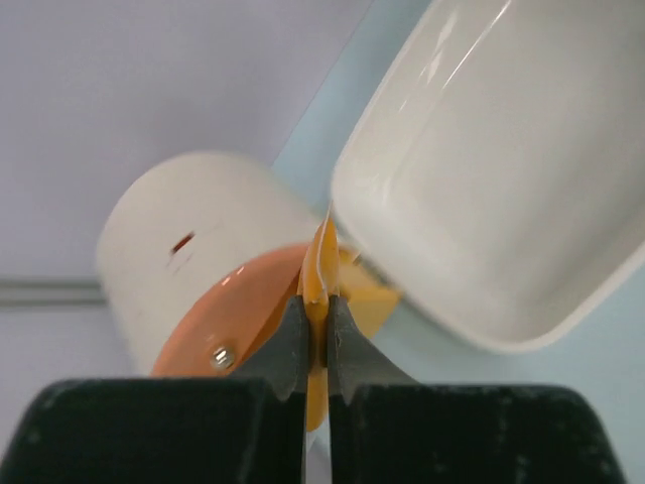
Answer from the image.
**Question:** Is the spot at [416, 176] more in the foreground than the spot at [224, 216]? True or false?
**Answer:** false

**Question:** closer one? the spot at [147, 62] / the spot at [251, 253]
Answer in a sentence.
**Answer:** The spot at [251, 253] is closer.

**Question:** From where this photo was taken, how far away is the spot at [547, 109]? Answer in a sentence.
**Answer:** The camera is 0.380 m from the spot at [547, 109].

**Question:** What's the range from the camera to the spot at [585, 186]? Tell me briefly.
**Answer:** 0.357 m from the camera.

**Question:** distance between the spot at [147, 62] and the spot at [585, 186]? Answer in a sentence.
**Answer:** They're about 0.455 m apart.

